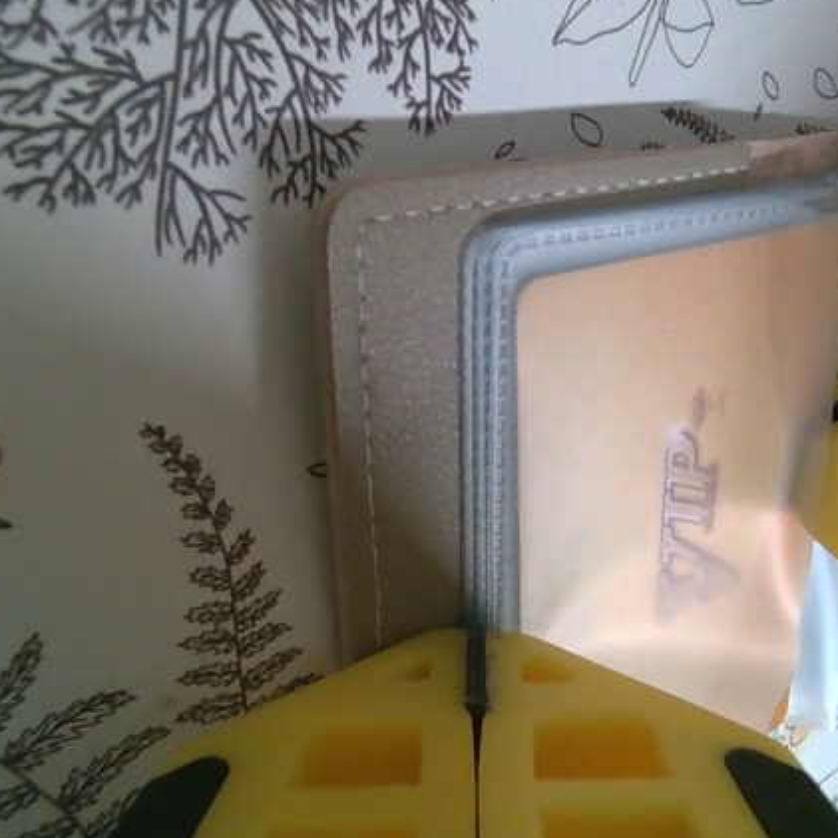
> Tell me how far into the scene the card holder at (393, 407) sits, measured from the camera. Use a full sentence.
The card holder at (393, 407) is at a depth of 7.9 centimeters.
> Say whether the credit card at (675, 422) is less than 2 centimeters from the pincer tips. Write 1 for yes and 0 for no.
0
> How far should you strafe to line up with the card holder at (393, 407)? Use a full sentence.
The side-to-side move that centers the gripper on the card holder at (393, 407) is 0.9 centimeters left.
> In the eye-in-hand camera, how far vertically is the card holder at (393, 407) from the gripper's approach line? Use a full sentence.
To line the gripper up with the card holder at (393, 407) in its own frame, it must move 3.5 centimeters up.
